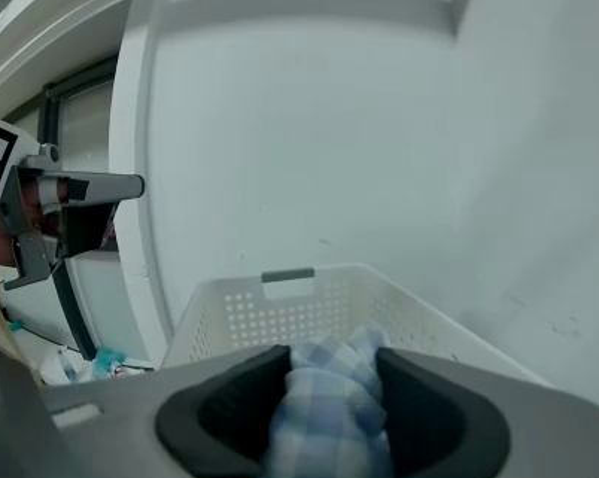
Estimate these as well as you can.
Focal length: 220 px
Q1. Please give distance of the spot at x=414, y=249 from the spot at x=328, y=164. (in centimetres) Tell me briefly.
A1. 36.0 cm

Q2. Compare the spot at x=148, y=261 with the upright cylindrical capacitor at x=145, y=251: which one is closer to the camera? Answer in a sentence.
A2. I don't see any upright cylindrical capacitor in this image.

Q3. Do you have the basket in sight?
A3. Yes

